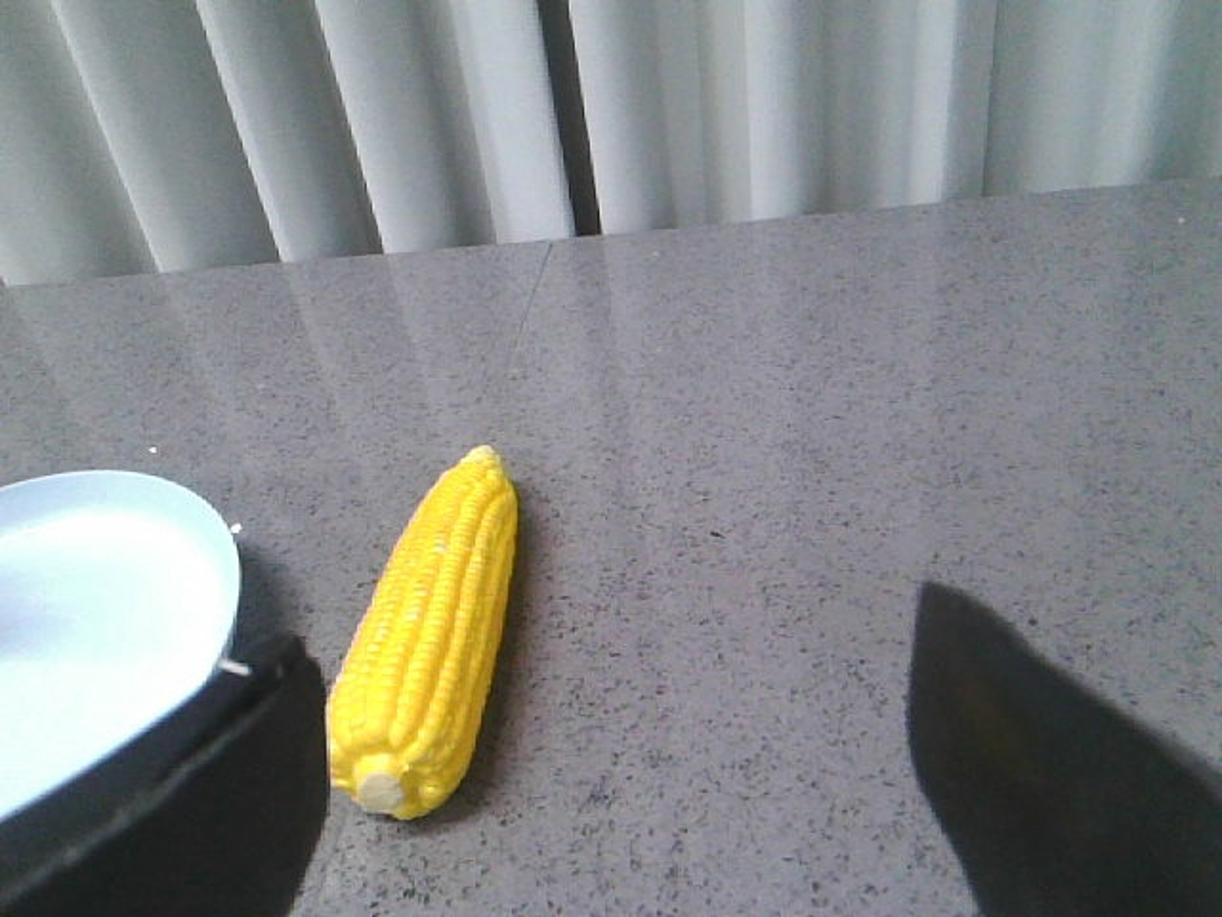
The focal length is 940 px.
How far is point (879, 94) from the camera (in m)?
0.656
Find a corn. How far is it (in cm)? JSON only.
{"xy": [405, 707], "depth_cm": 28.7}
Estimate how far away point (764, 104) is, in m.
0.656
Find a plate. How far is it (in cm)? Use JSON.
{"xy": [121, 577], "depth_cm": 42.5}
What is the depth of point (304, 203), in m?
0.736
